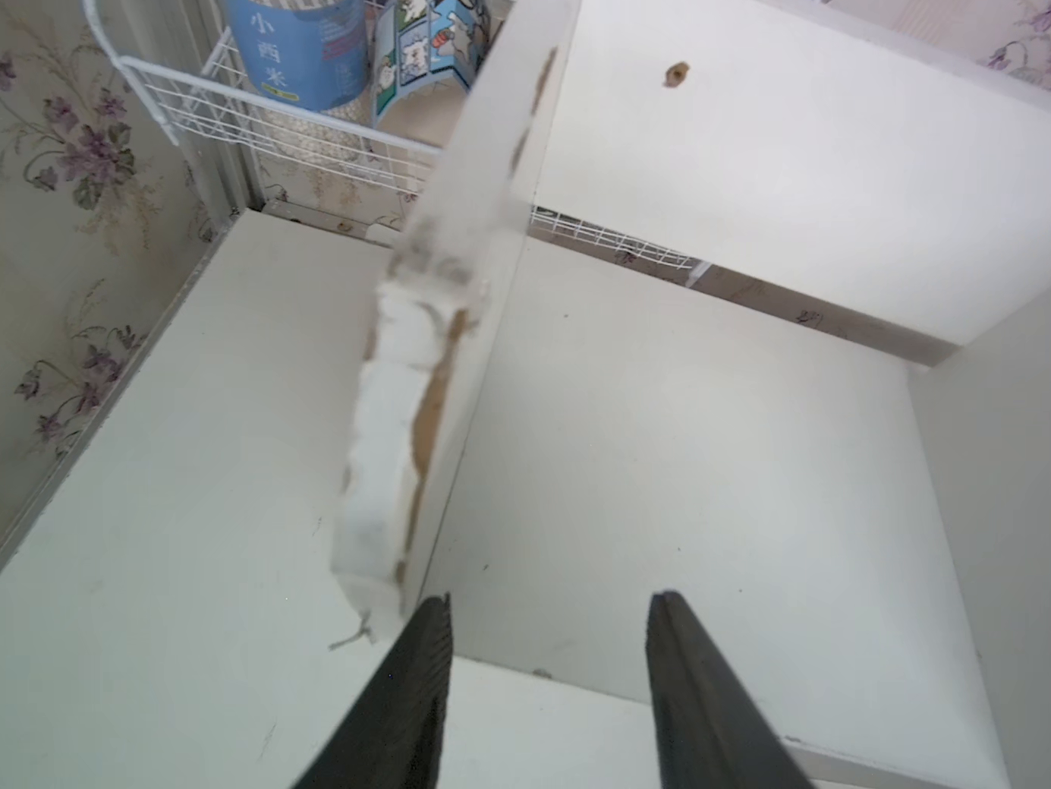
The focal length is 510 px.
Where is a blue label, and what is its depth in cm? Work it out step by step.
Position in the image: (303, 50)
Endpoints: (236, 46), (366, 47)
Span in pixels = sqrt((366 - 236)**2 + (47 - 46)**2) = 130 px
Actual span ~ 5.6 cm
Depth = focal length * actual span / span in pixels = 510 * 5.6 / 130 = 22.0 cm
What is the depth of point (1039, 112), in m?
0.139
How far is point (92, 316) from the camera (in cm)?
40.6
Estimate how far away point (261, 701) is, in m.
0.313
